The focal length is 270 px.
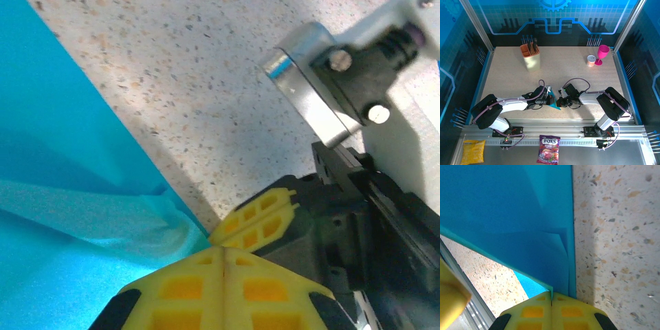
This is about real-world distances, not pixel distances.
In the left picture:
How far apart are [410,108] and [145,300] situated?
0.301 feet

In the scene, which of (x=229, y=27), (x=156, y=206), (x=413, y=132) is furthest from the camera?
(x=229, y=27)

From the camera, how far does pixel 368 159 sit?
127 millimetres

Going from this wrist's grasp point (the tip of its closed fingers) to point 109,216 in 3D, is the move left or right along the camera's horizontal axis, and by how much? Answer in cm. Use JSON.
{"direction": "left", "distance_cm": 5.0}

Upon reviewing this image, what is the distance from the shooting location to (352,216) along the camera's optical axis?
0.326 feet

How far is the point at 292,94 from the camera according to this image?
89 mm

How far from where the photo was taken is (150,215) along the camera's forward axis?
0.417ft

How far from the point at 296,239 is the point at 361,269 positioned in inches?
1.33

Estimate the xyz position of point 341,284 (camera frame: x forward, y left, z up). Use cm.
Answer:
(11.0, -5.0, -5.0)

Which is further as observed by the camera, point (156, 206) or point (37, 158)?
point (156, 206)

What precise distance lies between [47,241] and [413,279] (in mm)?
134

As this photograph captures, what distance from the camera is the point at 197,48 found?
153mm

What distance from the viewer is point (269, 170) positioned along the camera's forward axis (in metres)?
0.18

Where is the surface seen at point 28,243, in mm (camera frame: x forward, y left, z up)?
(99, 72, -29)

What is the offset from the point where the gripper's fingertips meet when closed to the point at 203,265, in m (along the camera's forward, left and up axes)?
(-0.015, 0.006, 0.005)

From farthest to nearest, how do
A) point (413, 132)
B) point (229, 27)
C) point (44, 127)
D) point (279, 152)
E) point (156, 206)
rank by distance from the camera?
point (279, 152), point (229, 27), point (156, 206), point (44, 127), point (413, 132)

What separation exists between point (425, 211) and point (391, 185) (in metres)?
0.02

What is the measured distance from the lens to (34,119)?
10.4 centimetres

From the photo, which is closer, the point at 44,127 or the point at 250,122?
the point at 44,127

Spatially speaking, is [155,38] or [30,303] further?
[155,38]

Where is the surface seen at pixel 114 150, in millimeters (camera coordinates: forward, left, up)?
(122, 48, 6)

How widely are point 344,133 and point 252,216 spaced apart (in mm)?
67

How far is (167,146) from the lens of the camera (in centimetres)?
13.9

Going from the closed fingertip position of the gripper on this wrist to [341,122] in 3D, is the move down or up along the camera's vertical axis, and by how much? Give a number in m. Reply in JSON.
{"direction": "up", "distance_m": 0.048}

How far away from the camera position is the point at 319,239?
0.338ft

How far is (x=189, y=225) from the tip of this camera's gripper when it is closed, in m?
0.05

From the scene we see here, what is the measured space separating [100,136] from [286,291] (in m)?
0.10
